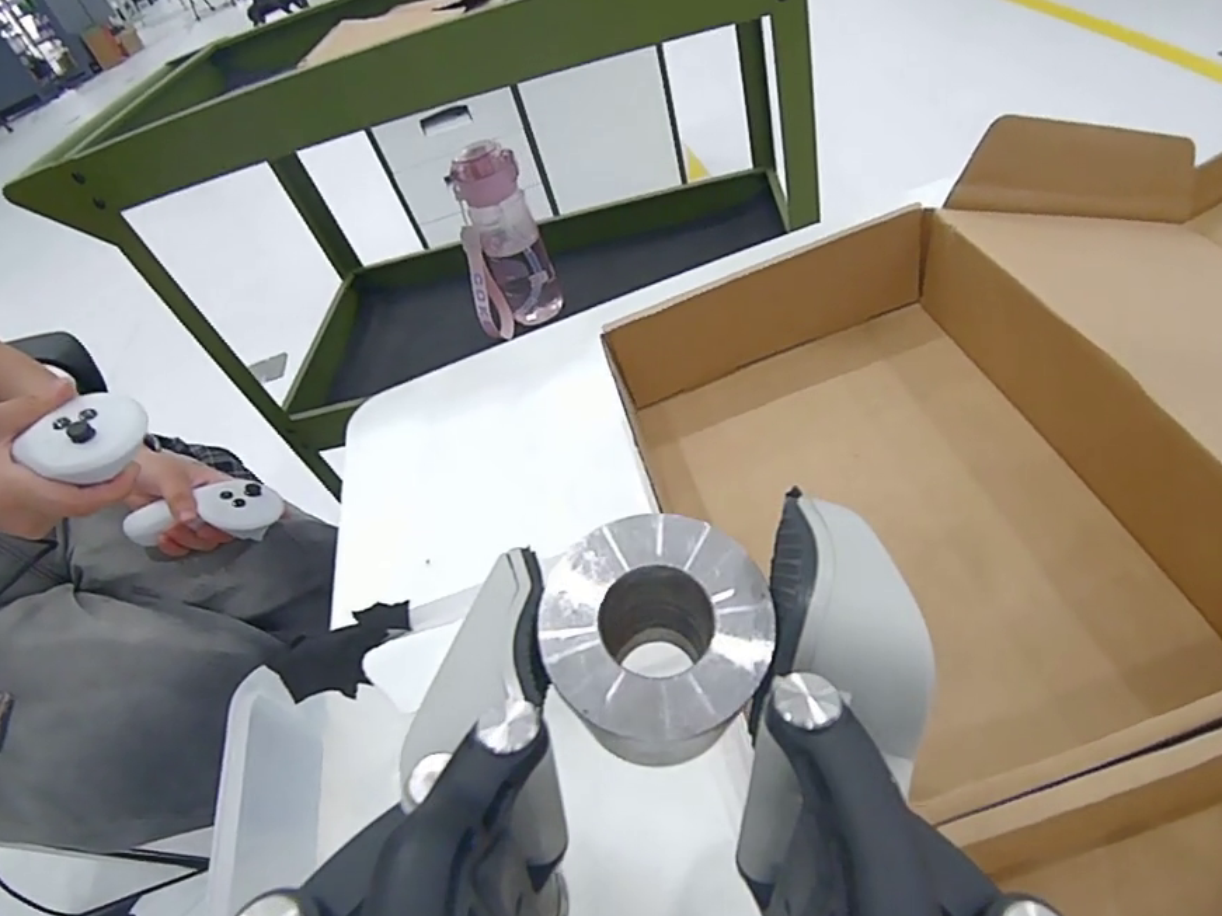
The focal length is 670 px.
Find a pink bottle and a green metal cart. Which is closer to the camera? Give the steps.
Pink bottle: pixel (504, 237), depth ≈ 80.3 cm
Green metal cart: pixel (790, 65), depth ≈ 52.2 cm
Depths: 52.2 < 80.3
Answer: green metal cart
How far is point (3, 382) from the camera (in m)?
0.563
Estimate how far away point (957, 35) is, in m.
2.104
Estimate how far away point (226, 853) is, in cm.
23.4
